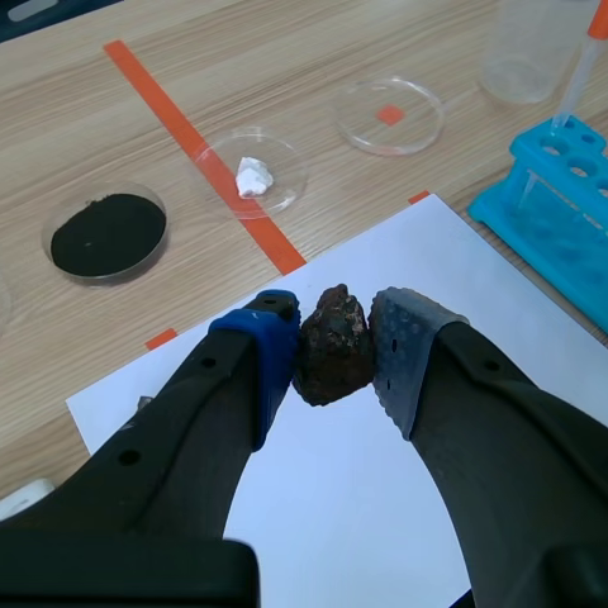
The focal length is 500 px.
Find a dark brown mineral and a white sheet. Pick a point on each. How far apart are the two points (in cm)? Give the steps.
Dark brown mineral: at (335, 345), depth ≈ 12.7 cm
White sheet: at (338, 509), depth ≈ 26.7 cm
Gap across the image ≈ 9.9 cm
Depth gap = 26.7 − 12.7 = 14.0 cm
Straight-line distance = √(gap across the image² + depth gap²) = √(9.9² + 14.0²) = 17.1 cm
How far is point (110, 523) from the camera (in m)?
0.064
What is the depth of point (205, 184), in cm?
38.8
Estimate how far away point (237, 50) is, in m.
0.476
